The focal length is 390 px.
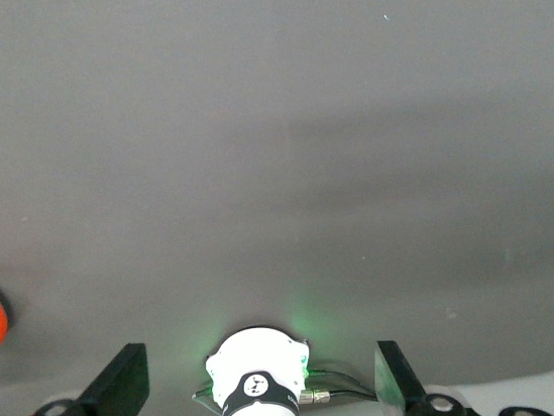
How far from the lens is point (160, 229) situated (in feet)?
1.891

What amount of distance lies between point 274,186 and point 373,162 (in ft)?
0.478

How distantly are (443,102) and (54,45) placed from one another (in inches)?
19.20

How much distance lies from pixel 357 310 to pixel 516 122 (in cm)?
38.7

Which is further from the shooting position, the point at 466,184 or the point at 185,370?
the point at 185,370

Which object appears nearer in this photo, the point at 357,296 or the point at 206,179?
the point at 206,179

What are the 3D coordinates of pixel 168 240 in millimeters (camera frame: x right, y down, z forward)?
(-162, 49, 586)

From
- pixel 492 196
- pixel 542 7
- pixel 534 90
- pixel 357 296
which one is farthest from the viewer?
pixel 357 296

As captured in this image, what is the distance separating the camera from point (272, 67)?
19.22 inches

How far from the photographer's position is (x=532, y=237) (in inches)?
25.45

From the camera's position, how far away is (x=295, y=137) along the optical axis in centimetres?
53.2

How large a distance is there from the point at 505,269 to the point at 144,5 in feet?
2.240

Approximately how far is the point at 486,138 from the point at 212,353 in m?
0.572

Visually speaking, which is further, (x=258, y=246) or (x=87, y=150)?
(x=258, y=246)

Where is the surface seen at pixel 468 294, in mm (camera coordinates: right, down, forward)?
(347, 156, 692)

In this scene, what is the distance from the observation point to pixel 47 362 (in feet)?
2.208

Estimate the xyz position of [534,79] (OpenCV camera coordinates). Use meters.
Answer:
(0.351, -0.175, 0.524)

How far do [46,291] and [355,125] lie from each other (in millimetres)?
527

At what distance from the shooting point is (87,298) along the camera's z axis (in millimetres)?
620

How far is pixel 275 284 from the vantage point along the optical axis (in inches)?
25.23

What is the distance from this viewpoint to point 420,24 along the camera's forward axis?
48.1 cm

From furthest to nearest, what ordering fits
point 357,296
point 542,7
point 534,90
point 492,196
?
point 357,296 > point 492,196 > point 534,90 > point 542,7

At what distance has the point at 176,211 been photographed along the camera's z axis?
56.6 centimetres
